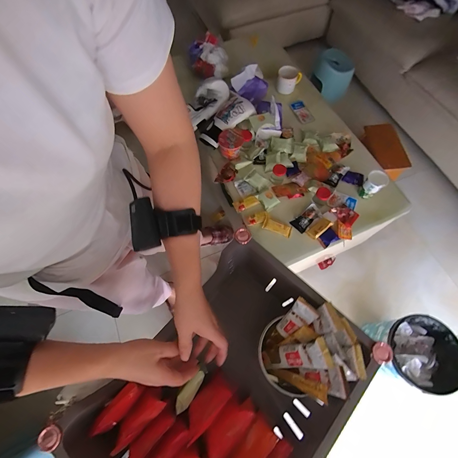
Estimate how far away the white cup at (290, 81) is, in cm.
112.2
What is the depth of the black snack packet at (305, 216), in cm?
88.1
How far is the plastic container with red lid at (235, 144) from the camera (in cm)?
97.7
